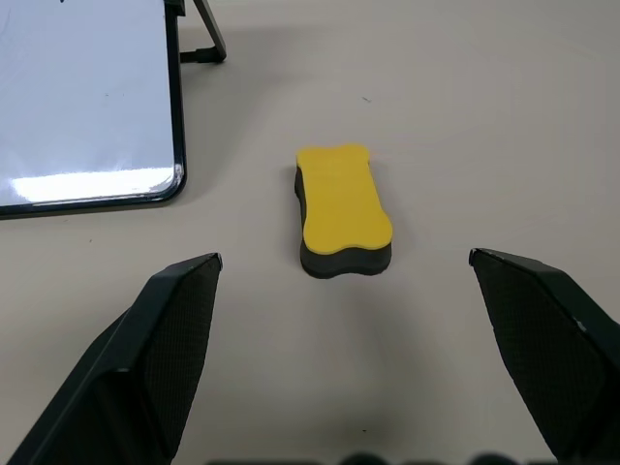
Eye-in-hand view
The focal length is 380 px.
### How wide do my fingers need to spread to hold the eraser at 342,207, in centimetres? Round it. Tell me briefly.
It's about 3 centimeters across.

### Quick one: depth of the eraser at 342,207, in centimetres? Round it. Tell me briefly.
Somewhere near 16 centimeters.

